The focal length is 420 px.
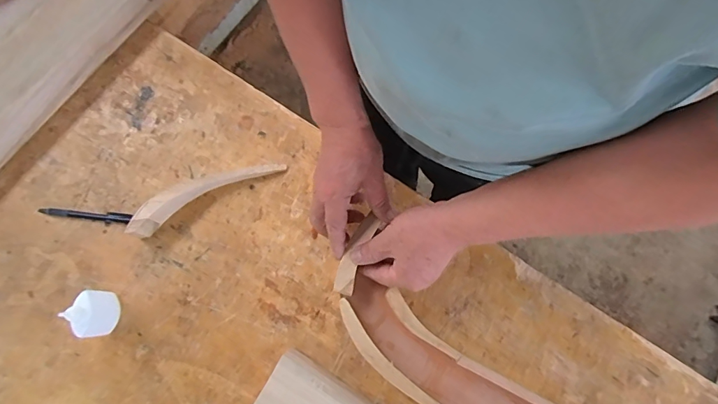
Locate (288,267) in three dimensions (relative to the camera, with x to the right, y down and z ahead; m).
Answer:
(-0.091, 0.084, 0.537)

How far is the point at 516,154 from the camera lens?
1.113 ft

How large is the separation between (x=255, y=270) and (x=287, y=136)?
0.187 metres

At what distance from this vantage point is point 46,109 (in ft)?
1.877

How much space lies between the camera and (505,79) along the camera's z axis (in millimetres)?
263

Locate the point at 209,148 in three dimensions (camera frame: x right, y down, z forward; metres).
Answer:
(-0.205, -0.073, 0.574)

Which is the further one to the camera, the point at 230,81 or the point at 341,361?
the point at 230,81

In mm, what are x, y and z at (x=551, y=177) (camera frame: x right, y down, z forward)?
(160, -20, 348)

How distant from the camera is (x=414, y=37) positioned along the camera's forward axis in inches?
10.60

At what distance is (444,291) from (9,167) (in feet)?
1.997

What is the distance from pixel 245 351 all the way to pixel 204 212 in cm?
18.6

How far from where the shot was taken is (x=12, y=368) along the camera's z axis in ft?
1.654

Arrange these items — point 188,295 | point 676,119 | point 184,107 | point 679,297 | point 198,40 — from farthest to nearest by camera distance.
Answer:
point 198,40, point 679,297, point 184,107, point 188,295, point 676,119

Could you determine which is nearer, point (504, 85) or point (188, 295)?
point (504, 85)

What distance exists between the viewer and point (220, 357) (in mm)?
509

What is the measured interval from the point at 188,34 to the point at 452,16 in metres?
1.478

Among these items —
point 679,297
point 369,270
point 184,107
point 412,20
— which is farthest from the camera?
point 679,297

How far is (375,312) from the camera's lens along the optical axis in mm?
510

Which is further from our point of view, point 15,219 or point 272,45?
point 272,45

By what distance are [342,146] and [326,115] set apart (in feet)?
0.118

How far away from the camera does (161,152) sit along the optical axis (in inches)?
22.53

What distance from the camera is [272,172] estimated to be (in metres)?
0.562

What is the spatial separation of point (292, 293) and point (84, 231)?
11.12 inches
